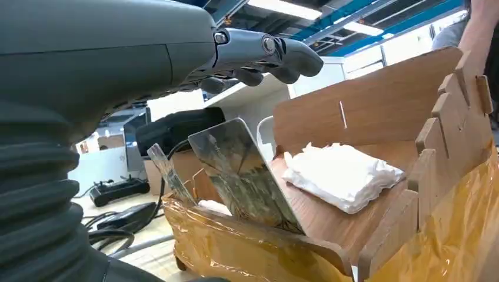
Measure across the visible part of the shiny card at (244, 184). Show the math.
Actual span ~ 4.7 cm
Endpoints: (213, 126), (266, 225)
Span in the image = sqrt((266 - 213)**2 + (225 - 126)**2) = 112 px
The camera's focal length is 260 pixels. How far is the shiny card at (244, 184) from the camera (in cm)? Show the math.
Depth = focal length * actual span / span in the image = 260 * 4.7 / 112 = 10.9 cm
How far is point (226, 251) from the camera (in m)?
0.14
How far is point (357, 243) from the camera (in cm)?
12.7
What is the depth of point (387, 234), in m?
0.07
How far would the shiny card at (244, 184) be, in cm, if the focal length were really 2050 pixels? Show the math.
Depth = focal length * actual span / span in the image = 2050 * 4.7 / 112 = 86.0 cm
